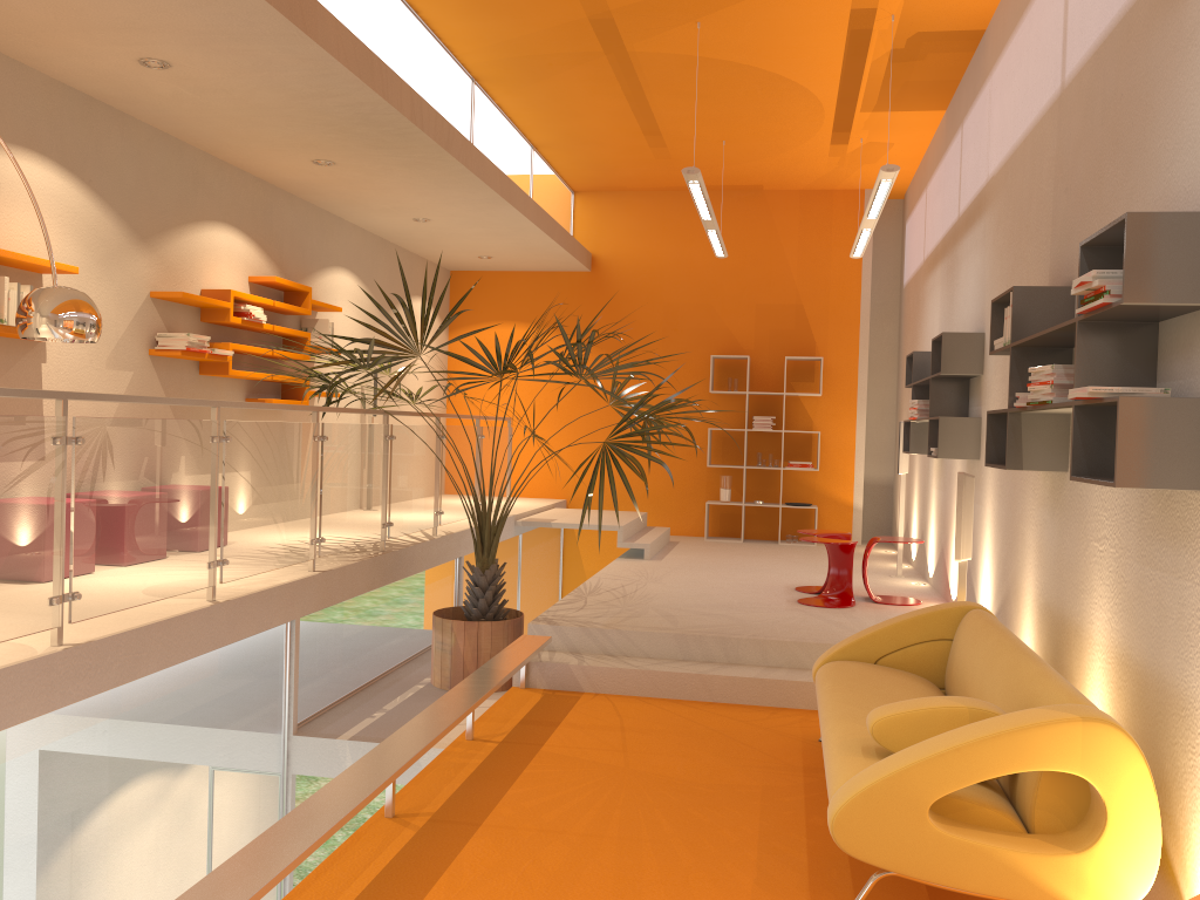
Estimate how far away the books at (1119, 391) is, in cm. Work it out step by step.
Edge pixels: (1069, 393), (1170, 389)
Real size ≈ 31.4 cm
Size in pixels = √((1170 − 1069)² + (393 − 389)²) = 101 px
Focal length ≈ 1040 px
Depth = focal length × real size / size in pixels = 1040 × 31.4 / 101 = 323.3 cm
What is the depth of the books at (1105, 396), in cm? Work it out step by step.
Edge pixels: (1068, 395), (1171, 395)
Real size ≈ 31.5 cm
Size in pixels = 1171 − 1068 = 103 px
Depth = focal length × real size / size in pixels = 1040 × 31.5 / 103 = 318.1 cm
